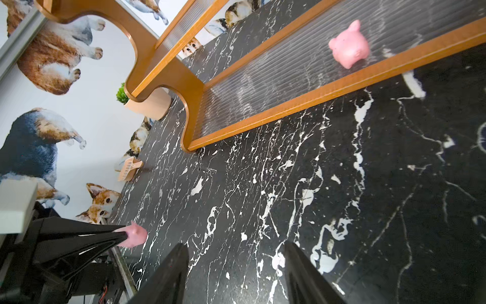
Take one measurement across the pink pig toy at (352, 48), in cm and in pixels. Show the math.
True size: about 3.7 cm
Opposite edges: (342, 32), (359, 59)
Size in pixels = sqrt((359 - 342)^2 + (59 - 32)^2) = 32 px
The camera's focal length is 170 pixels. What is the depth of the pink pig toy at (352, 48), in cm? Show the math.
Distance from the camera = focal length * true size / size in pixels = 170 * 3.7 / 32 = 19.7 cm
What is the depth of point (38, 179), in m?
0.55
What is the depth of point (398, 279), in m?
0.13
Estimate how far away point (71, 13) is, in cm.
26.1
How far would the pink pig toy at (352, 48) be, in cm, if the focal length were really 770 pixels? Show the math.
Distance from the camera = focal length * true size / size in pixels = 770 * 3.7 / 32 = 89.0 cm
